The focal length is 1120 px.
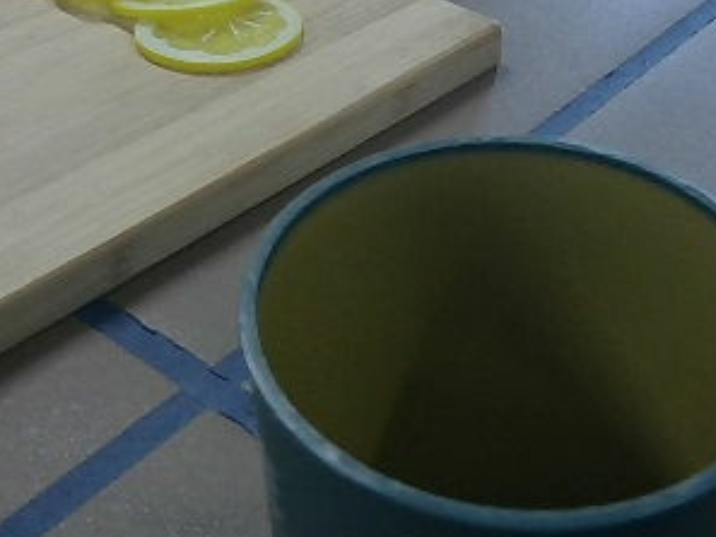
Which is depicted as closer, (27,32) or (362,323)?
(362,323)

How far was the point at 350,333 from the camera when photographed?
20.4 cm

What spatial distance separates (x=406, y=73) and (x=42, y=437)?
173 millimetres

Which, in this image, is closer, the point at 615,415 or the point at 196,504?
the point at 615,415

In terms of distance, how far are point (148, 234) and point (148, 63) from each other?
91mm

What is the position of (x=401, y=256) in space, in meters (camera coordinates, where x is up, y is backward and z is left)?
(0.002, -0.203, -0.008)

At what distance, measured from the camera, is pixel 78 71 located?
1.241 ft

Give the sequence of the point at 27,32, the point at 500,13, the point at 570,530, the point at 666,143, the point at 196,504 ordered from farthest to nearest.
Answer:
1. the point at 500,13
2. the point at 27,32
3. the point at 666,143
4. the point at 196,504
5. the point at 570,530

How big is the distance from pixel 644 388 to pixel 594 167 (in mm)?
44

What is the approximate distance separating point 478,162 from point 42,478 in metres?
0.13

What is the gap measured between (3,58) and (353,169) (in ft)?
0.78

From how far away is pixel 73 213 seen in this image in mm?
317

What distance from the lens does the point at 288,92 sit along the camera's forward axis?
36.6cm

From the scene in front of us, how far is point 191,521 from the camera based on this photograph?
0.25 meters

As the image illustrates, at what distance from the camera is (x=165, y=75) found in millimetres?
375

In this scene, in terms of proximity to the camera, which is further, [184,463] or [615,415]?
[184,463]

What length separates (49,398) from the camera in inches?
11.18

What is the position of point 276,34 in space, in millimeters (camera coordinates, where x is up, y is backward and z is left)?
(82, -389, 29)

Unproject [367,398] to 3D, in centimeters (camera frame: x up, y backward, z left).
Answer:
(-2.5, -21.6, -0.2)

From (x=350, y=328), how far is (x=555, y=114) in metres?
0.21

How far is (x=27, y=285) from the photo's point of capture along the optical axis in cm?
29.3

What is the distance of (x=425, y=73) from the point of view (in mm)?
381

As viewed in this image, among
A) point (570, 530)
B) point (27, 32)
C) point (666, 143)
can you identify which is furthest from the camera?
point (27, 32)
